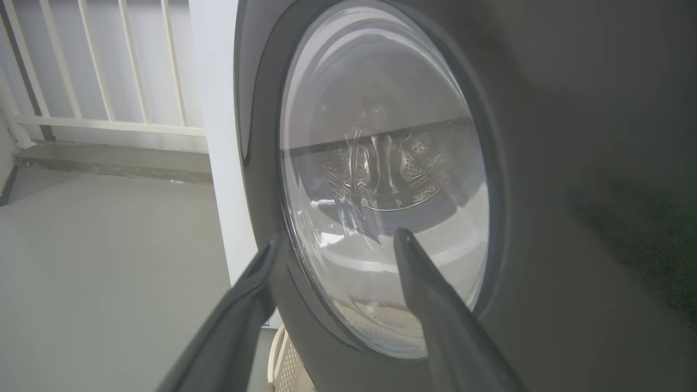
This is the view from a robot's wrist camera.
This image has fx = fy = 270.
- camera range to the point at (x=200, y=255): 0.784 m.
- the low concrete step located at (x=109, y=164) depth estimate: 1.039 m.
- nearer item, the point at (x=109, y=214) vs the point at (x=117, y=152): The point at (x=109, y=214).
